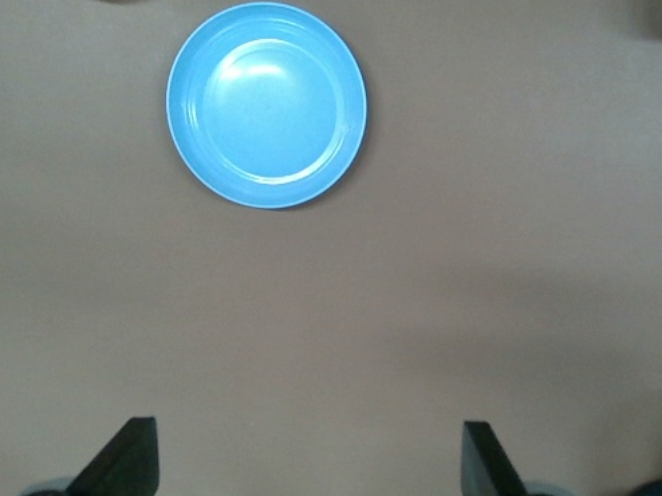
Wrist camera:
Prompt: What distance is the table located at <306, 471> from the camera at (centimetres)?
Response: 63.5

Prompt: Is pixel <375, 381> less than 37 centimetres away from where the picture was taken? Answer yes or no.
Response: no

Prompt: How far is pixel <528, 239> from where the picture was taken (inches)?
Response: 21.9

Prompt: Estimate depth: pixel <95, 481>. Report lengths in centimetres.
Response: 11.8

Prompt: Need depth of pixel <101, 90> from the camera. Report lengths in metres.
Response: 0.544

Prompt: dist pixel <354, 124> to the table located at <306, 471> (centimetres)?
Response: 41.7

